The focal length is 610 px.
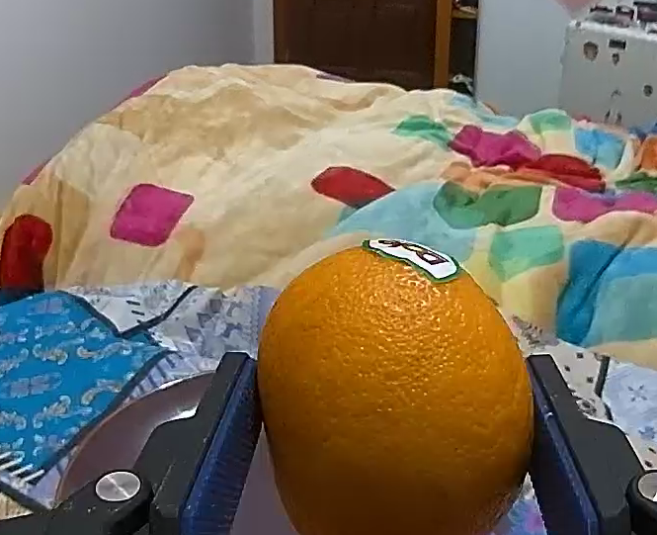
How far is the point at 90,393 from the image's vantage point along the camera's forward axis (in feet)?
1.187

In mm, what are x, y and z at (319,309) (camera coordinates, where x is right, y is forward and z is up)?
(-2, 101, -7)

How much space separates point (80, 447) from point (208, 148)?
21.21 inches

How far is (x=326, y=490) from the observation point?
9.3 cm

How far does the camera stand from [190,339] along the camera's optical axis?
54.8 cm

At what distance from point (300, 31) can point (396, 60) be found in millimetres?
487

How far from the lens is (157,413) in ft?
1.055

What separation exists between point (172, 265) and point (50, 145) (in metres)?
1.294

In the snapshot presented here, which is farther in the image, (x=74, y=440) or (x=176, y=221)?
(x=176, y=221)

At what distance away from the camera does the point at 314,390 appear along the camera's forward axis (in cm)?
9.4

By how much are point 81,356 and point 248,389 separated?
326mm

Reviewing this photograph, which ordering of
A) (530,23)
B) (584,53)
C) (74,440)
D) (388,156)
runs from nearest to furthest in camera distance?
(74,440)
(388,156)
(584,53)
(530,23)

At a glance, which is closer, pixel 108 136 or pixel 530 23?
pixel 108 136

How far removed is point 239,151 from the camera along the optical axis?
30.62 inches

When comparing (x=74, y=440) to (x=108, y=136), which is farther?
(x=108, y=136)

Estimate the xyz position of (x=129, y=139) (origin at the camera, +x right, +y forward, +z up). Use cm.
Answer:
(-27.0, 78.2, 16.7)

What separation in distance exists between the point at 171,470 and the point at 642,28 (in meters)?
1.771

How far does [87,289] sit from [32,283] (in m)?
0.224

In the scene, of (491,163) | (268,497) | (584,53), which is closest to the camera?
(268,497)

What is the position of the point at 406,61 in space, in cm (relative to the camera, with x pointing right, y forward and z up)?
(33.7, 257.4, 90.4)

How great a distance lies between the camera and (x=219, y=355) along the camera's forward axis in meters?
0.526

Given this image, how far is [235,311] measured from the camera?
20.65 inches

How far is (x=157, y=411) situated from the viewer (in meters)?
0.323
